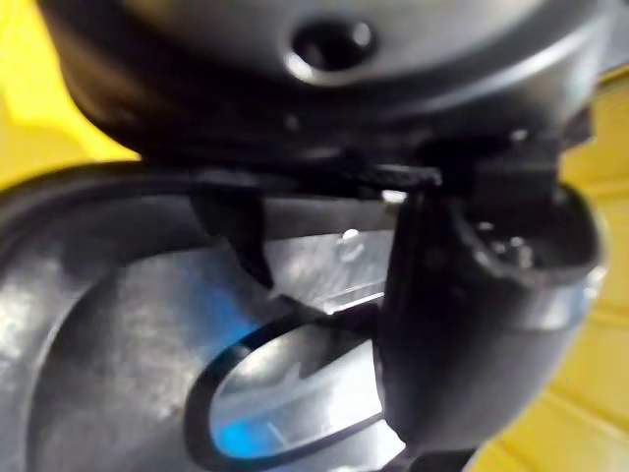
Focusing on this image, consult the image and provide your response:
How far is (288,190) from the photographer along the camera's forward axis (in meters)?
0.062

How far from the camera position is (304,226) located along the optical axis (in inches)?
2.73

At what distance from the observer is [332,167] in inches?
2.03

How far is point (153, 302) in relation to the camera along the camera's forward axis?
7.1 cm

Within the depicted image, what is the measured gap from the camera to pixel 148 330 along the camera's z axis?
0.077 metres

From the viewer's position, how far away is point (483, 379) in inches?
1.86

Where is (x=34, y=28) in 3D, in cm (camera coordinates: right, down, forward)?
(-19.5, -14.8, 18.5)

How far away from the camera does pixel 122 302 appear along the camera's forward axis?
2.56 inches

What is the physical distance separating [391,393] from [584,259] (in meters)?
0.043

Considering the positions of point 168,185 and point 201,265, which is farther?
point 201,265

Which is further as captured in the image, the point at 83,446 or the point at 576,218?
the point at 83,446

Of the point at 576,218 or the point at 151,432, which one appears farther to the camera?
the point at 151,432

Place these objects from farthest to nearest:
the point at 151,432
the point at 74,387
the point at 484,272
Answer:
1. the point at 151,432
2. the point at 74,387
3. the point at 484,272

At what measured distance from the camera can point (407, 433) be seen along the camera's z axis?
6.1cm

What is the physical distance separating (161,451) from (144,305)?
0.193ft

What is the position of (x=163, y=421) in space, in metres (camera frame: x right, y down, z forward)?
(-0.050, 0.052, 0.089)

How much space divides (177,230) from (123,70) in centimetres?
2.6

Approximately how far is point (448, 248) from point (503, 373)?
22 millimetres

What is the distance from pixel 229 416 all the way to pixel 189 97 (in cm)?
9.7

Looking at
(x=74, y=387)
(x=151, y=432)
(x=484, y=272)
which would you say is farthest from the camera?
(x=151, y=432)

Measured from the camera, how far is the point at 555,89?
0.041 m

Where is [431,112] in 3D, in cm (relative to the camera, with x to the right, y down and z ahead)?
(1.5, -2.0, 4.2)
